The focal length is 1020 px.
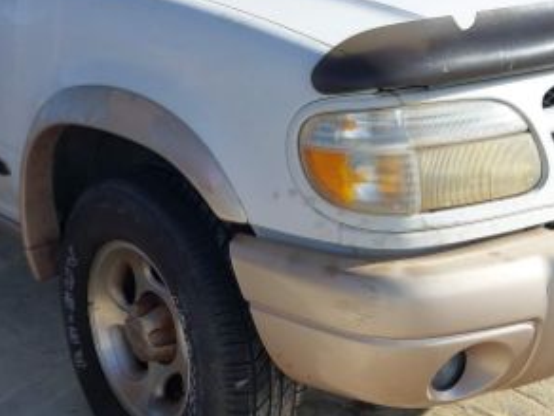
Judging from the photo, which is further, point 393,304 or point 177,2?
point 177,2

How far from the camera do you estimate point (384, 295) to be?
205 centimetres

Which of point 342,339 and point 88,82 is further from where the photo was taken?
point 88,82

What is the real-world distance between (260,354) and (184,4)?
85 centimetres

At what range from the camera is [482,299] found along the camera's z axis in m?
2.08

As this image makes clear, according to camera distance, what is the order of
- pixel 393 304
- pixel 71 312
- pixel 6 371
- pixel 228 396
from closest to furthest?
pixel 393 304 → pixel 228 396 → pixel 71 312 → pixel 6 371

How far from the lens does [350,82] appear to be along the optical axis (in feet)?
6.65

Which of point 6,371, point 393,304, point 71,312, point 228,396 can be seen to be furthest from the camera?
point 6,371

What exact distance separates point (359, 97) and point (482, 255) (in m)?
0.41

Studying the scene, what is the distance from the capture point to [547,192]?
7.25 ft

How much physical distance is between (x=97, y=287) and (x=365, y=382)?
96 cm

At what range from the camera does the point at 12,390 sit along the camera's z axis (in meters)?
3.42

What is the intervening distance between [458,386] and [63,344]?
190 centimetres

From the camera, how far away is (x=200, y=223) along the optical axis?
2419mm

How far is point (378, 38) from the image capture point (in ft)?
6.82

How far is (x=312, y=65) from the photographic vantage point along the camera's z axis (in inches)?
82.4

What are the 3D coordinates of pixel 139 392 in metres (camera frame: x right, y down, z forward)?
(-0.39, 0.52, 2.86)

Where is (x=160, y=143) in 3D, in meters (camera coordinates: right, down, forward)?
(-0.28, -0.15, 2.38)

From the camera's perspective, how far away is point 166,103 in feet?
7.86

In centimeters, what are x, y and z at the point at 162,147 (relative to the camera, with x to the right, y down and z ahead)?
(-27, -14, 238)

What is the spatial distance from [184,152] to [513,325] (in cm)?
81

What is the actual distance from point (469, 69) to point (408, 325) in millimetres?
531

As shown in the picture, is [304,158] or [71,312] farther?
[71,312]
